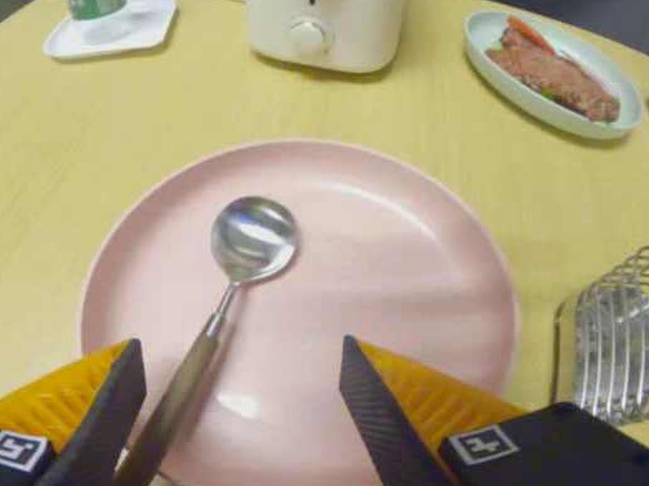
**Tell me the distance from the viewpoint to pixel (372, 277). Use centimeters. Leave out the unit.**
22.1

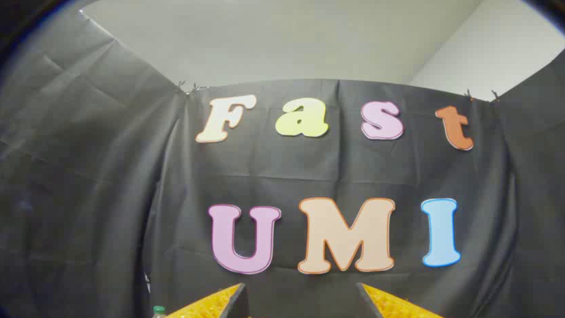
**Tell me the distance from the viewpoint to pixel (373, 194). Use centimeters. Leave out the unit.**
79.7

